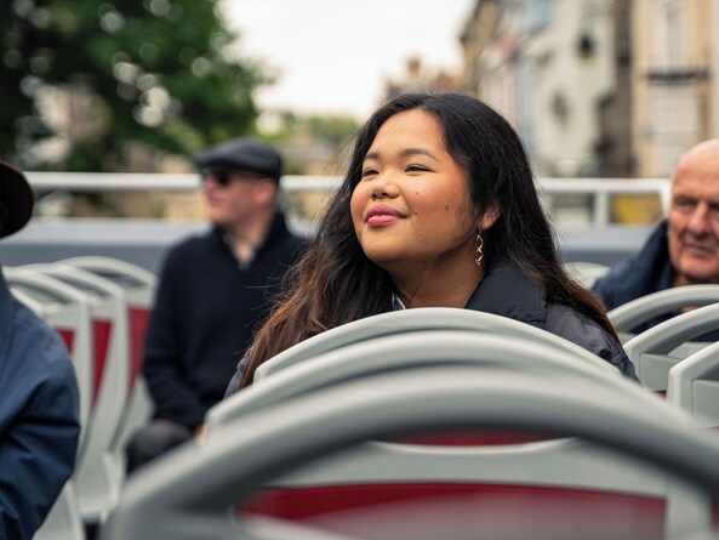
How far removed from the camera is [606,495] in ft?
4.62

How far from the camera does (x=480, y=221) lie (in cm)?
254

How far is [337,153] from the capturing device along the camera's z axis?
121 inches

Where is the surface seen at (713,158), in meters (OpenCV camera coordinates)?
(1.09, -0.34, 3.98)

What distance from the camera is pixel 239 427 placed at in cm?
114

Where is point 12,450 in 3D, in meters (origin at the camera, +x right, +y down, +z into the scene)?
(-0.73, 0.38, 2.76)

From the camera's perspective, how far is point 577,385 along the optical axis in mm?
1243

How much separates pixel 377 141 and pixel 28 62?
29960mm

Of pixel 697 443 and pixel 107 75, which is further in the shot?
pixel 107 75

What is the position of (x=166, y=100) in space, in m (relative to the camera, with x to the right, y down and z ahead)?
(-4.60, -4.05, 31.03)

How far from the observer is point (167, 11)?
31.5m

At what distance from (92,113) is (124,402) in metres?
29.5

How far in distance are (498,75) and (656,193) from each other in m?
41.5

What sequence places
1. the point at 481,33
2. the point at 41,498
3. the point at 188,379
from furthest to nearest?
the point at 481,33
the point at 188,379
the point at 41,498

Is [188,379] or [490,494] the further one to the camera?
[188,379]

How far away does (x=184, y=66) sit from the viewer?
31.2 meters

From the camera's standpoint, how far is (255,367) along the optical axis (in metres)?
2.31

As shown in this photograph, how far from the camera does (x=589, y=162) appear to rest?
2585 cm

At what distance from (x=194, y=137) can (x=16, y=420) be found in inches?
1175

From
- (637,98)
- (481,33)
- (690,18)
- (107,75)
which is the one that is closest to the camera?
(690,18)

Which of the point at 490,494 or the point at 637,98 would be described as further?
the point at 637,98

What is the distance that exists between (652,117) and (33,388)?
15.7m

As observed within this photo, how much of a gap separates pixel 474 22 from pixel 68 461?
61.6m
